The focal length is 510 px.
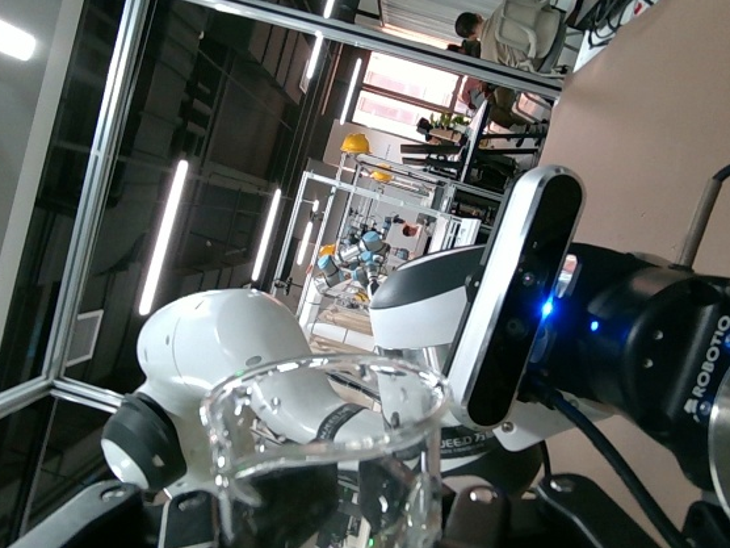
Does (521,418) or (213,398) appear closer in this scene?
(213,398)

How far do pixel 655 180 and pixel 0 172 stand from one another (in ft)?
9.060

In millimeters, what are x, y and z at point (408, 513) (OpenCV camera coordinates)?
(9, 49, 104)

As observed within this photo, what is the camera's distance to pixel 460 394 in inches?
7.68

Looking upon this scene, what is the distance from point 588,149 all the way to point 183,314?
30.70 inches

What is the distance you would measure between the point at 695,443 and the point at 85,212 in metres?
1.502

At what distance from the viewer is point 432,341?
288mm

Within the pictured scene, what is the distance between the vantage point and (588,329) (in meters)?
0.203

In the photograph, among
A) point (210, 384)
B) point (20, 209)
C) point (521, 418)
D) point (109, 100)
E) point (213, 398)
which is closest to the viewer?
point (213, 398)

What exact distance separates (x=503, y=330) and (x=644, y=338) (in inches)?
1.96

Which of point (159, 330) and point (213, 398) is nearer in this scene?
point (213, 398)

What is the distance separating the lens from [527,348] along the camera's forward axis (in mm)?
191

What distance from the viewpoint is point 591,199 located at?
84.2 centimetres

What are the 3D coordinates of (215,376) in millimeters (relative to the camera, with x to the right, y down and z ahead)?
(-137, 94, 476)

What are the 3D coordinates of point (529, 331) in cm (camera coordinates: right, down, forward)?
(6.2, 2.2, 18.9)

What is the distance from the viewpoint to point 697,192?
52.3 cm

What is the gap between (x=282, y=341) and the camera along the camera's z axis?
488 mm

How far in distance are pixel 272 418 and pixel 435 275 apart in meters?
0.170

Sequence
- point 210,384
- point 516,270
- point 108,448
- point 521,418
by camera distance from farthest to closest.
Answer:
point 108,448
point 210,384
point 521,418
point 516,270

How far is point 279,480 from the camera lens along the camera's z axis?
0.357ft

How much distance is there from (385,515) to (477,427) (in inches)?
4.11

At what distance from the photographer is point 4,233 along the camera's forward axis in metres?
2.436
